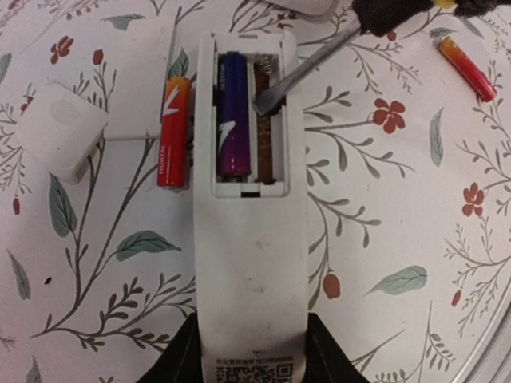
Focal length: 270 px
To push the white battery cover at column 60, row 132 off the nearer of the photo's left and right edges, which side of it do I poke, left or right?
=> Right
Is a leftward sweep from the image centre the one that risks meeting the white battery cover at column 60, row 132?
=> Yes
